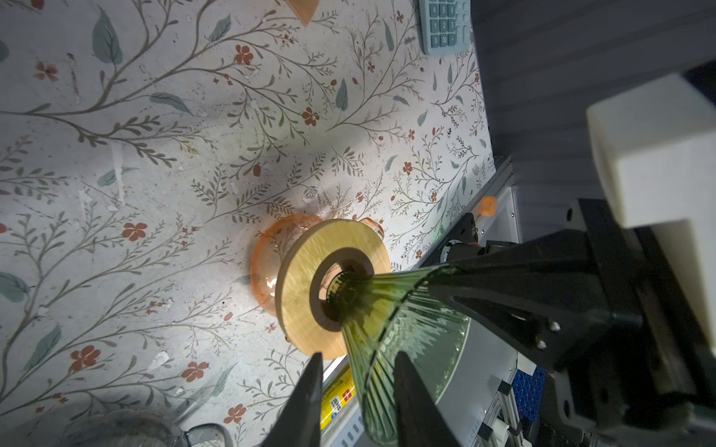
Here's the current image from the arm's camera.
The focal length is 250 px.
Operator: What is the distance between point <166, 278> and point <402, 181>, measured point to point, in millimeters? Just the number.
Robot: 292
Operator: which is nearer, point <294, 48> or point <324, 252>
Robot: point <324, 252>
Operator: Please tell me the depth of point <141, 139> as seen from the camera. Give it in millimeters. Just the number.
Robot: 186
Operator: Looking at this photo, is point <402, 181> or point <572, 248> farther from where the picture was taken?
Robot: point <402, 181>
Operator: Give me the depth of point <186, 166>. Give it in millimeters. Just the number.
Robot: 204
